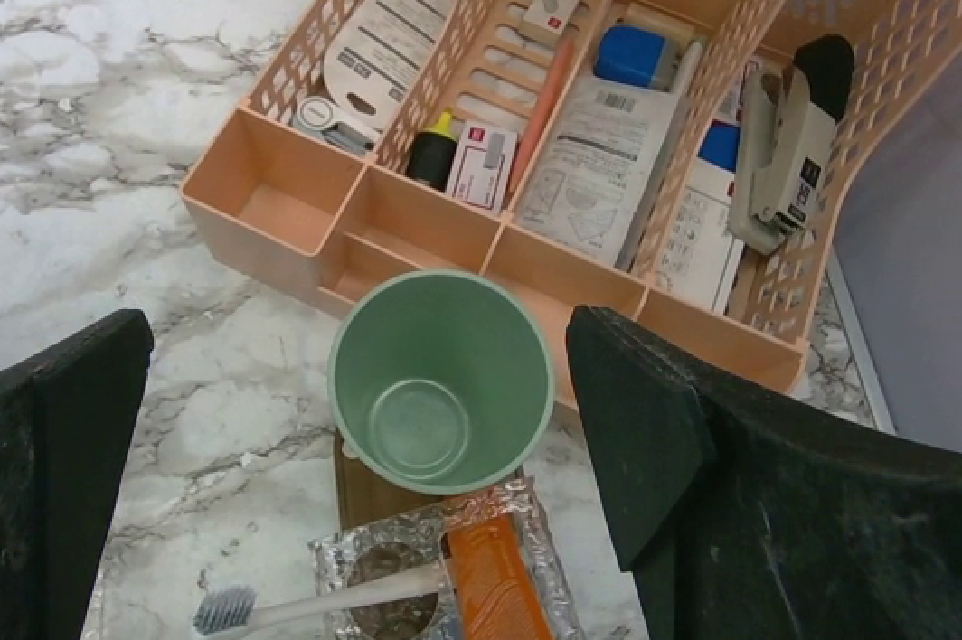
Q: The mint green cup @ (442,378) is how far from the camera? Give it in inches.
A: About 15.3 in.
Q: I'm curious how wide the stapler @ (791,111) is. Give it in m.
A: About 0.057 m.
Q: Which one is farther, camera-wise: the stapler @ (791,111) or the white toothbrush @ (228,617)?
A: The stapler.
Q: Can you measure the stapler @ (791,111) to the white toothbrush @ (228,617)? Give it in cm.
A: About 42.1 cm.
